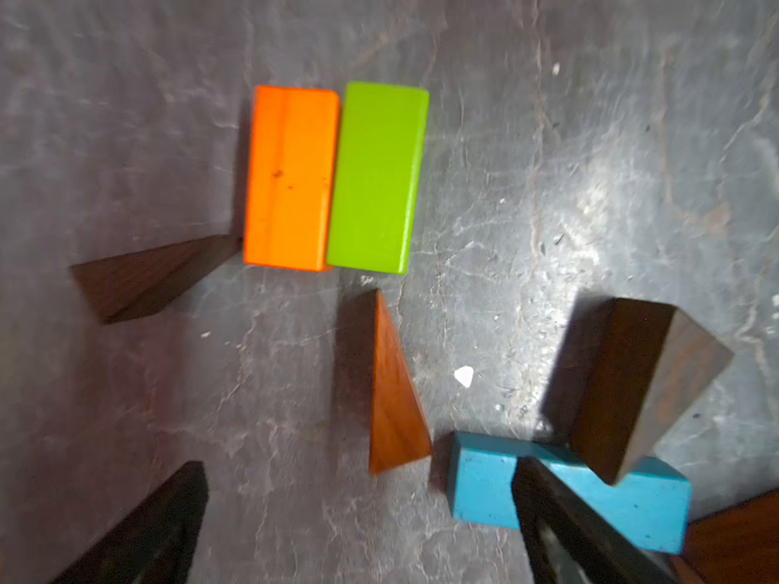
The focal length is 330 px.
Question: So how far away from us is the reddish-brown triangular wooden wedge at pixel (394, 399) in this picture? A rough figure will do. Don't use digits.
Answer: twelve centimetres

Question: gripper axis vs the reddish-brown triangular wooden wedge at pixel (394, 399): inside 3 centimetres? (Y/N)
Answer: Y

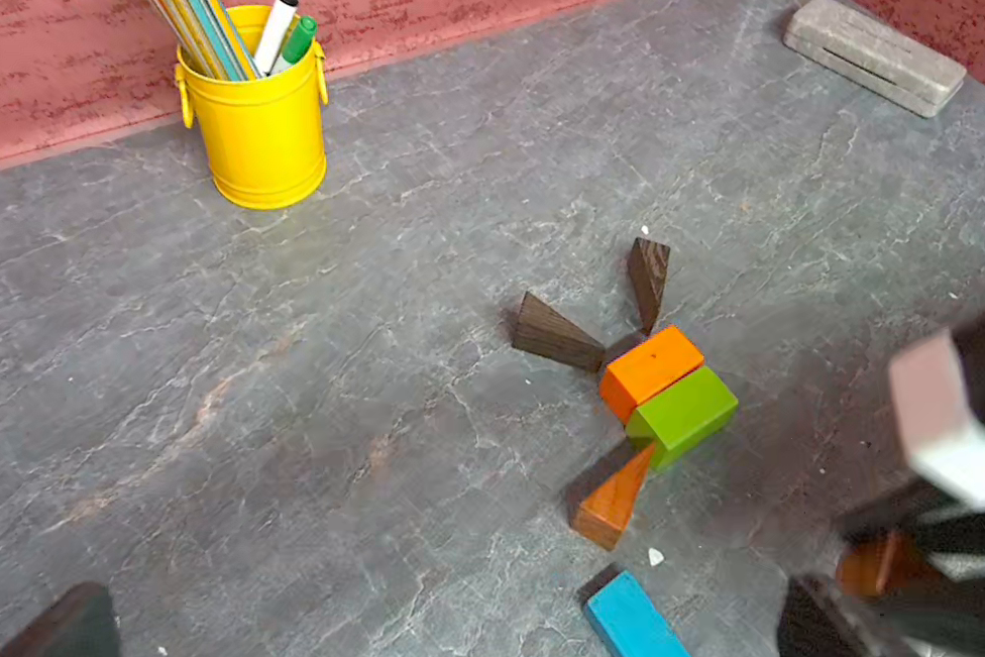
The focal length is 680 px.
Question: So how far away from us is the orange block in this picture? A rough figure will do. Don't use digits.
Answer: forty-three centimetres

